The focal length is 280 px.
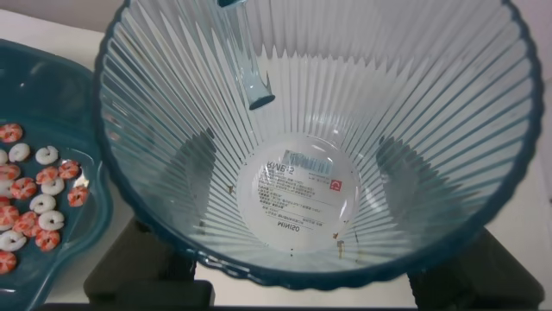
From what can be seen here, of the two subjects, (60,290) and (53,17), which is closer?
(60,290)

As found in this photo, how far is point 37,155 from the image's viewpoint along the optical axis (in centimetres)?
24.7

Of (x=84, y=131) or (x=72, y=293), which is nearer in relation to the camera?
(x=72, y=293)

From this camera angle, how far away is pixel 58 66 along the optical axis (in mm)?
202

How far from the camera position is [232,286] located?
246mm

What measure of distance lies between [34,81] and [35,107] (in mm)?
37

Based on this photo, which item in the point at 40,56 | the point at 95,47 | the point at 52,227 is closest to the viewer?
the point at 40,56

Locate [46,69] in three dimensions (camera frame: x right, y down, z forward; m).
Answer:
(-0.171, -0.067, 0.208)

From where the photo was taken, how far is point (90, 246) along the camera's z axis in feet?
0.550

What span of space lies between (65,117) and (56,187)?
6.2 centimetres

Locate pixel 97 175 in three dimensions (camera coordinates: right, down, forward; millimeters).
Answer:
(-115, 11, 182)

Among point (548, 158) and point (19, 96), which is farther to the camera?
point (548, 158)

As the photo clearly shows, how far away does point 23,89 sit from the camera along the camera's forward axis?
0.231 meters

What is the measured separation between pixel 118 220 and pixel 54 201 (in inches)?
2.11

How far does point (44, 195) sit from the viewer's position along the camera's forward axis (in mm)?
236

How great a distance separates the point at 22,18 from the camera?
309 mm

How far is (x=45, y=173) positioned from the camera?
9.53 inches

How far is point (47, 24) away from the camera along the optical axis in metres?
0.312

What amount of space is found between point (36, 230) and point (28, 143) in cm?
8.1

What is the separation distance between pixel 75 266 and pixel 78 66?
161 mm

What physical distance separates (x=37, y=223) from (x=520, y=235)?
1.576 feet

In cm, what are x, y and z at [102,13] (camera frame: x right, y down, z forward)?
(-20.2, -17.1, 32.6)

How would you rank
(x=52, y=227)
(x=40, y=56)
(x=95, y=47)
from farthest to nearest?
(x=95, y=47) > (x=52, y=227) > (x=40, y=56)
